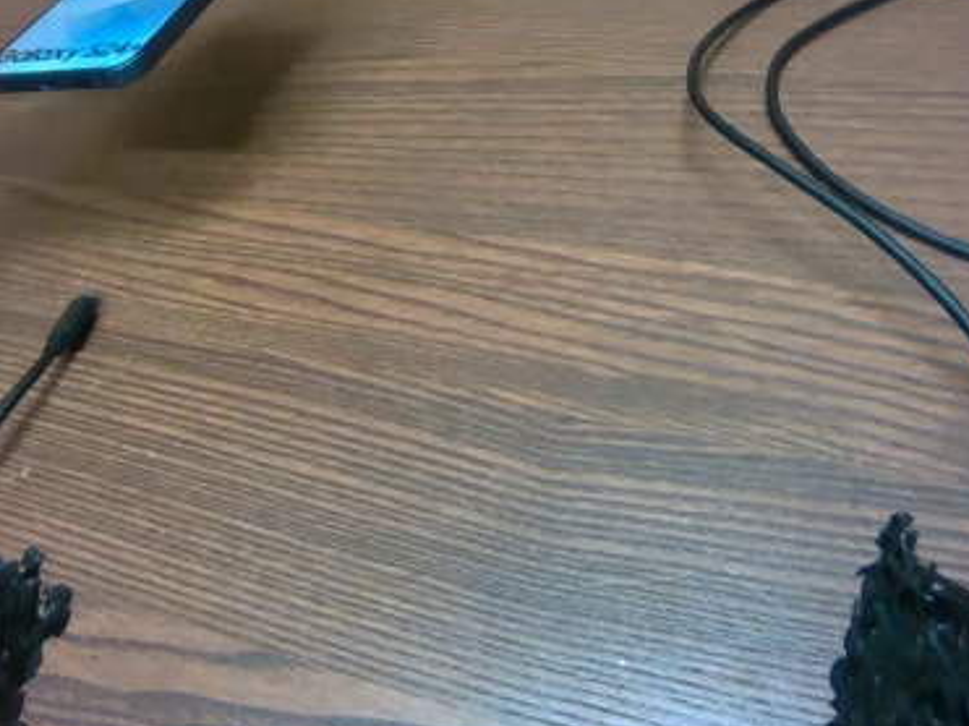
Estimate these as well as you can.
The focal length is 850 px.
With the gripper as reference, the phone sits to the left.
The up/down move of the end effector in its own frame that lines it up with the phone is 31 millimetres up.
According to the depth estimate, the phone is 316 millimetres from the camera.
